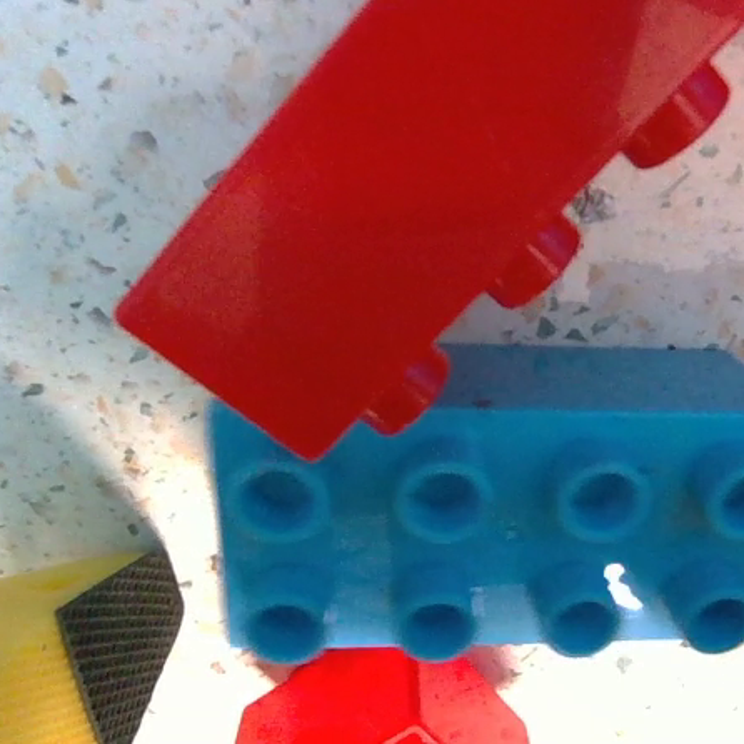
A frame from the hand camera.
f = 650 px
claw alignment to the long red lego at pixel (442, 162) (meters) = left: 0.002 / up: 0.063
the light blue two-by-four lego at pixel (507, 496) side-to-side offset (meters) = right: 0.004
